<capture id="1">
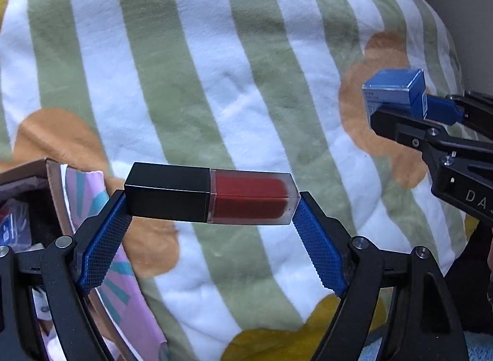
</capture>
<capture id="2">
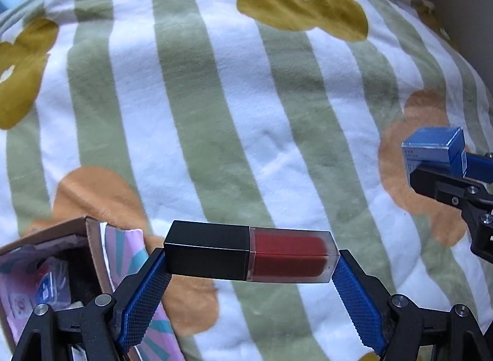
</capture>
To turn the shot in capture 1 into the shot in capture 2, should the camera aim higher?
yes
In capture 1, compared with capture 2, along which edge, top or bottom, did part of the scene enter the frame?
bottom
